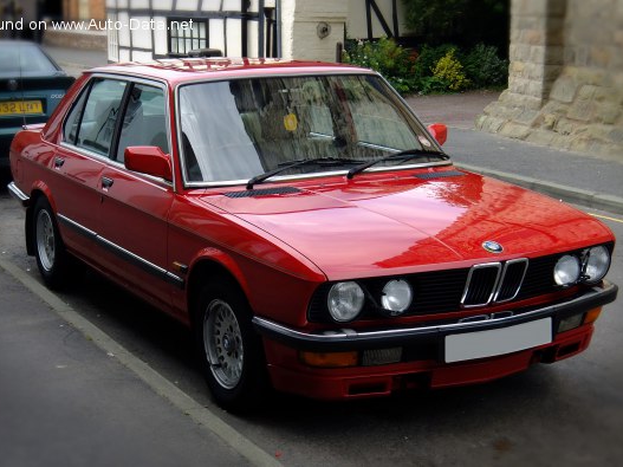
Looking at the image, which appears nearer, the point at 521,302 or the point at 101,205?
the point at 521,302

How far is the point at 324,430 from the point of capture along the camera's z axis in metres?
5.05

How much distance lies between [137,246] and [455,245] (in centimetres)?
206

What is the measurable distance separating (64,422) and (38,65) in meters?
8.08

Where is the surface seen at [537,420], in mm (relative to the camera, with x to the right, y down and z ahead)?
(1063, 880, 5120)

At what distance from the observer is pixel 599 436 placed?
4875 millimetres

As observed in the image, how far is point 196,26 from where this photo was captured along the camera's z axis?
84.6 ft

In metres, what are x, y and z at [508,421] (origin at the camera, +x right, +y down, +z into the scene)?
(0.93, 0.88, 5.11)

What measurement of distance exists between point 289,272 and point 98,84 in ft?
10.3

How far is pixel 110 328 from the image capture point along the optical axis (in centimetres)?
686

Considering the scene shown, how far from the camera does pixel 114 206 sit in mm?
6376

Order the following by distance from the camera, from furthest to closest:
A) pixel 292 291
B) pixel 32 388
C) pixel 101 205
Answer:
1. pixel 101 205
2. pixel 32 388
3. pixel 292 291

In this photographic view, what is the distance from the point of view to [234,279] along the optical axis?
510cm

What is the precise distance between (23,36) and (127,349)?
8145 millimetres

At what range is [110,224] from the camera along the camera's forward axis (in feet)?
21.2

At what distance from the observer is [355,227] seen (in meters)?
4.98

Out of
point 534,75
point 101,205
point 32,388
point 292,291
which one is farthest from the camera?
point 534,75

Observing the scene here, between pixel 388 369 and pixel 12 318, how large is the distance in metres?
3.16

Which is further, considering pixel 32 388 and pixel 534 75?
pixel 534 75

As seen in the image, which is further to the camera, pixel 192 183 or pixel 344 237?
pixel 192 183

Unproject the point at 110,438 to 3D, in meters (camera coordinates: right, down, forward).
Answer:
(-0.89, 0.91, 4.83)

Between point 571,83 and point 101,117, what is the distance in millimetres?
10387

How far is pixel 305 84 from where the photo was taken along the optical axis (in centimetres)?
627
